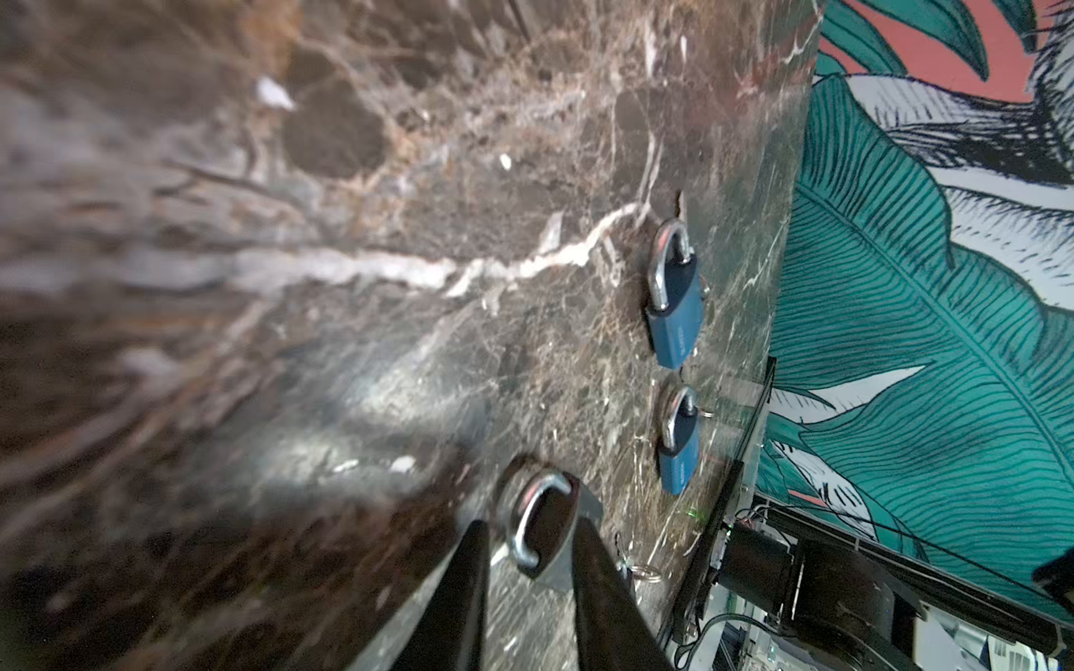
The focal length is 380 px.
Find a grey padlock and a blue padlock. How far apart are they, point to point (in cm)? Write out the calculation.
Grey padlock: at (546, 499), depth ≈ 12.2 cm
Blue padlock: at (673, 311), depth ≈ 15.5 cm
Offset in the image plane ≈ 7.9 cm
Depth offset = 15.5 − 12.2 = 3.3 cm
Straight-line distance = √(offset in the image plane² + depth offset²) = √(7.9² + 3.3²) = 8.6 cm
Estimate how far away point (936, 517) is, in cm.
54.1
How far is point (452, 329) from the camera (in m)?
0.084
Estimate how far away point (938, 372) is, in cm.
47.1
